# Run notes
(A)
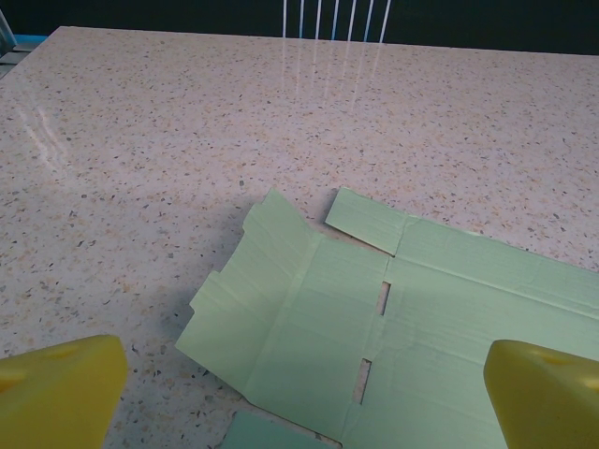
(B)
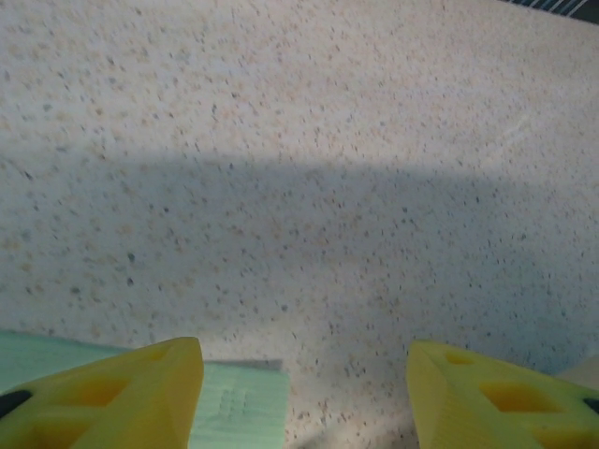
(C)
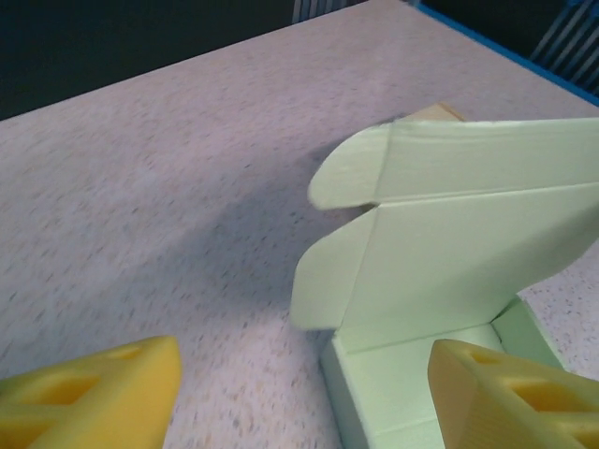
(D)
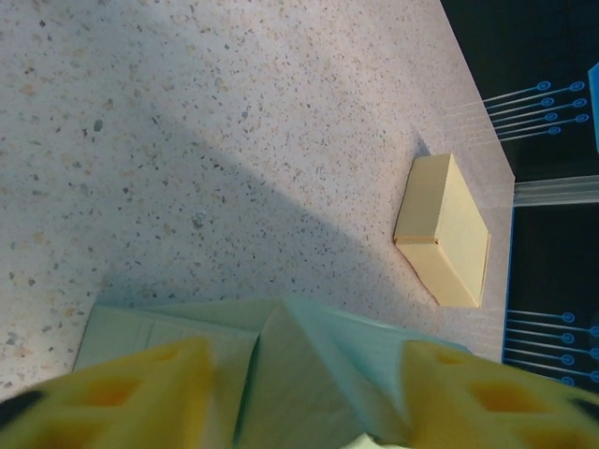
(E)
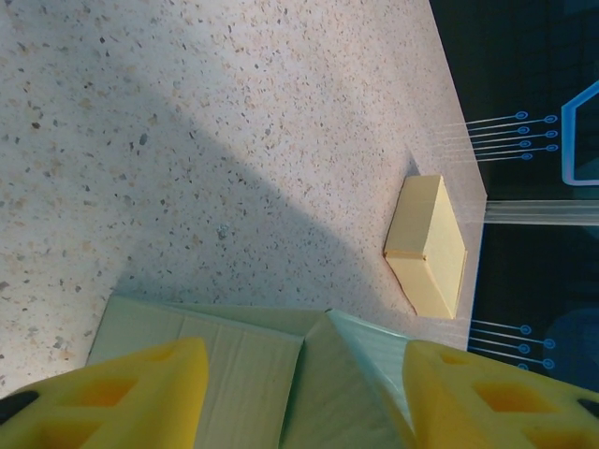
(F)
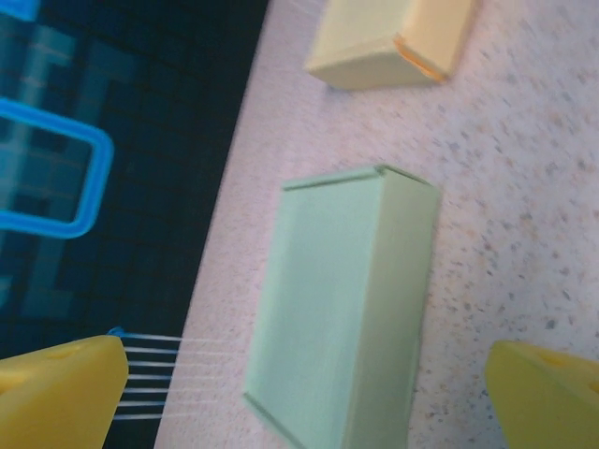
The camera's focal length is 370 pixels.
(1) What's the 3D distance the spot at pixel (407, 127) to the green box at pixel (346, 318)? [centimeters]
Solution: 12.6
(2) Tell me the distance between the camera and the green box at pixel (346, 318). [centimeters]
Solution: 17.6
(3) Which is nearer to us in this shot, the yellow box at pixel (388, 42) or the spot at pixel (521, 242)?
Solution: spot at pixel (521, 242)
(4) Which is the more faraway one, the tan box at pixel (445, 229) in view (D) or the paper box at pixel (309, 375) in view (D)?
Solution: tan box
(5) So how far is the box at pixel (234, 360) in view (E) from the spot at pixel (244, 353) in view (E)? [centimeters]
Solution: 0.5
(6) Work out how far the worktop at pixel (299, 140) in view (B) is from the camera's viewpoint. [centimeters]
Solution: 23.7
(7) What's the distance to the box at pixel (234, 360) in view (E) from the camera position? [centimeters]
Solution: 12.1
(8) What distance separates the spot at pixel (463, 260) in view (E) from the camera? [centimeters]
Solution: 47.1
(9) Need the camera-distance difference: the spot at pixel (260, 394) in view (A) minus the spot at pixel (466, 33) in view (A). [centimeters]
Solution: -25.3
